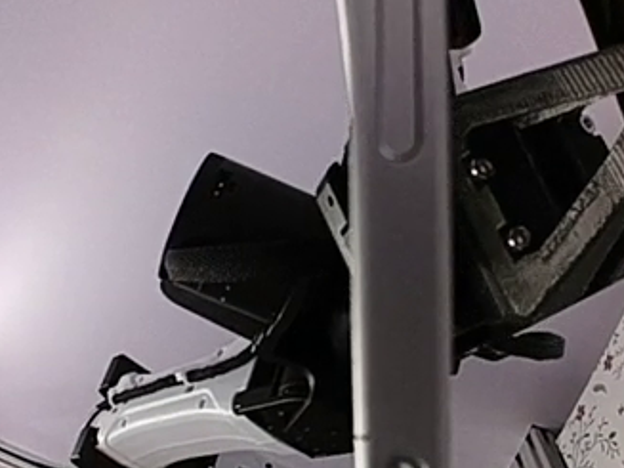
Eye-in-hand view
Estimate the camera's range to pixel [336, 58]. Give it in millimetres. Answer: 645
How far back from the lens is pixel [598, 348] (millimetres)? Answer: 684
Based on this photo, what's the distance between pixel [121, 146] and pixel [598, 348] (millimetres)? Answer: 577
